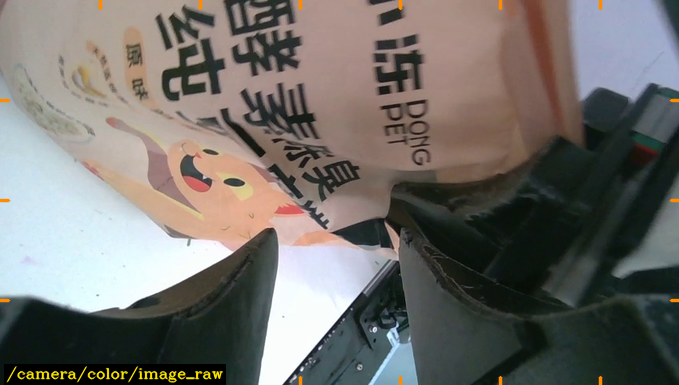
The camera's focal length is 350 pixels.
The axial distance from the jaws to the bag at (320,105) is 0.007 m.
